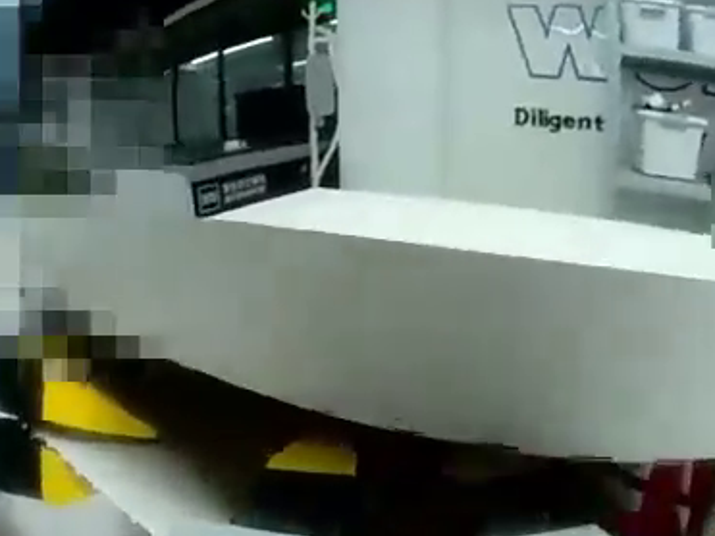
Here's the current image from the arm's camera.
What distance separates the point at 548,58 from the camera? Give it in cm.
about 188.0cm
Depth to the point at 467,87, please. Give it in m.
about 2.200m
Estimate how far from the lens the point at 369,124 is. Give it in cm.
about 237.6cm
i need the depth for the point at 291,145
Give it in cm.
about 237.1cm
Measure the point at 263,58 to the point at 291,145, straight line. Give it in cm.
about 166.6cm
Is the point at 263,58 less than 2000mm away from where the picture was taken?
no
